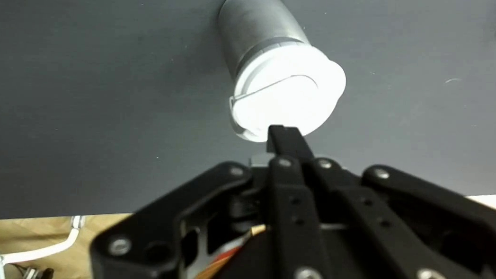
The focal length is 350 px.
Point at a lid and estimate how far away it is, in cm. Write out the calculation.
Pixel: (289, 89)
Opposite edges: (230, 98), (345, 80)
Span in pixels = √((345 − 230)² + (98 − 80)²) = 116 px
Real span ≈ 9.8 cm
Depth = focal length × real span ÷ span in pixels = 350 × 9.8 ÷ 116 = 29.6 cm
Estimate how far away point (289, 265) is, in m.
0.071
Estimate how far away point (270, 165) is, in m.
0.127
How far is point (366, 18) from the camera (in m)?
0.506
